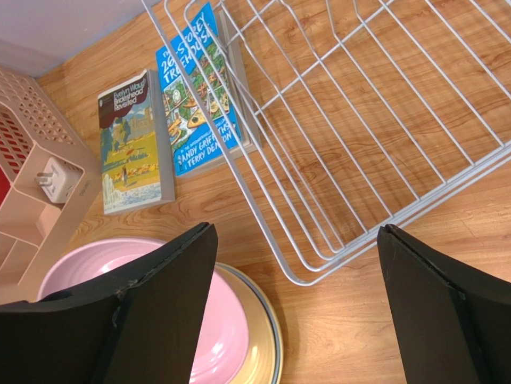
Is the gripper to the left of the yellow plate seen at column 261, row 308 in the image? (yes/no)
No
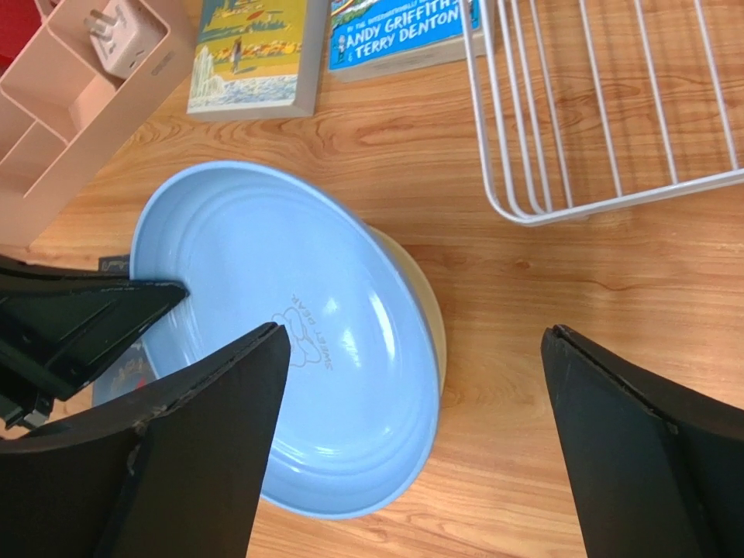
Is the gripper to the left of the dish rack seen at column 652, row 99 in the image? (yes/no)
Yes
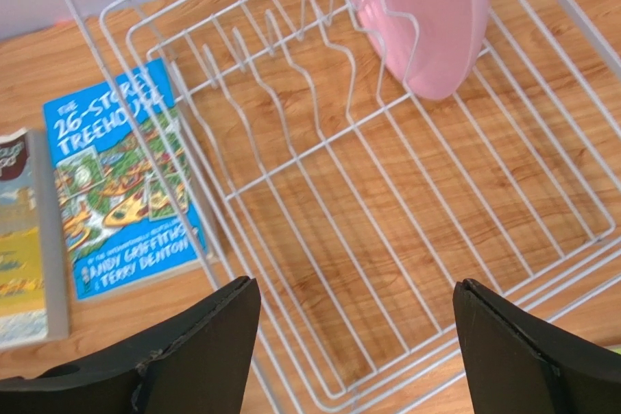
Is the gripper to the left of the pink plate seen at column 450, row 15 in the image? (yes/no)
Yes
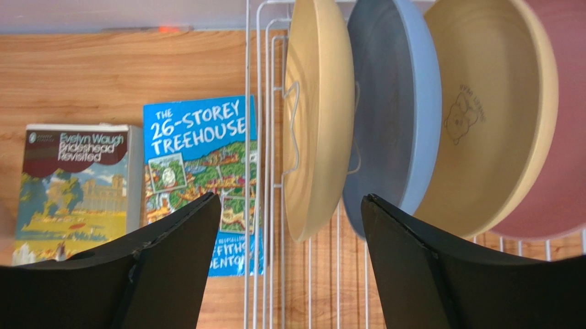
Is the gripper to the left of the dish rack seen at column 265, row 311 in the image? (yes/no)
No
